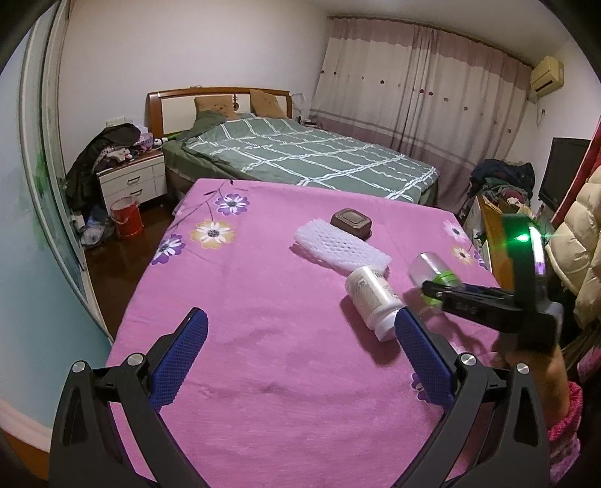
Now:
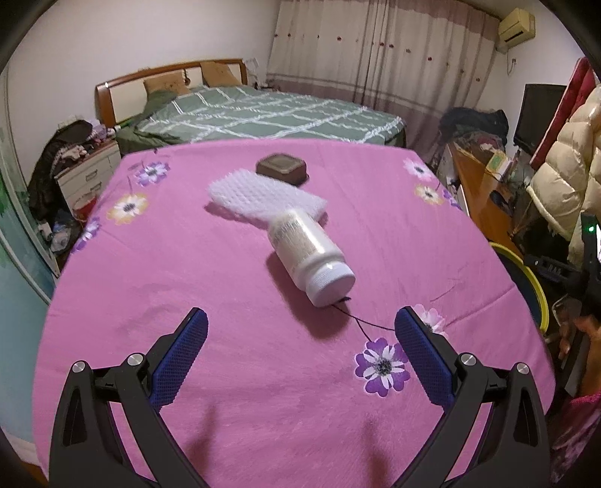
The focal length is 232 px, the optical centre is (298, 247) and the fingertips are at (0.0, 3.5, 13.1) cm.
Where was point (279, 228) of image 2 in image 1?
[361, 279]
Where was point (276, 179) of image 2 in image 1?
[348, 233]
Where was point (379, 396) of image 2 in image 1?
[426, 402]
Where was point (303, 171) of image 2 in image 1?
[369, 227]
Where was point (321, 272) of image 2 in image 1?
[389, 317]
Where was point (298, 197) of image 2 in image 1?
[369, 252]
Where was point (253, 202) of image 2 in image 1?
[334, 252]
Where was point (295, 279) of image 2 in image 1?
[367, 320]
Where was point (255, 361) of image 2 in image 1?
[346, 375]
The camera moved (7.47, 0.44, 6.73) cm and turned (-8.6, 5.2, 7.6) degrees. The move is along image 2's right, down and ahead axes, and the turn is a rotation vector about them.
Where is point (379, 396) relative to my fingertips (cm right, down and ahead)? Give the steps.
Match in image 1: (426, 402)
Lens distortion: too large to triangulate
Estimated depth ≈ 14.0 cm
Right of the camera ≈ 6.1 cm
Down from the camera ≈ 11.2 cm
From the fingertips = (right, down, depth) − fingertips = (6.1, 11.2, 14.0) − (0.0, 3.5, 13.1) = (6.1, 7.7, 0.9) cm
Between the fingers? no
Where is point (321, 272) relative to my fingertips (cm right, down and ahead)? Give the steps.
Match in image 1: (389, 317)
Lens distortion: too large to triangulate
Estimated depth ≈ 17.6 cm
Right of the camera = (x − centre x) × depth ÷ focal length = (321 − 298) × 17.6 ÷ 232 = 1.7 cm
Down from the camera = (y − centre y) × depth ÷ focal length = (272 − 247) × 17.6 ÷ 232 = 1.9 cm
From the fingertips = (right, down, depth) − fingertips = (1.7, 1.9, 17.6) − (0.0, 3.5, 13.1) = (1.7, -1.6, 4.5) cm
Between the fingers? no
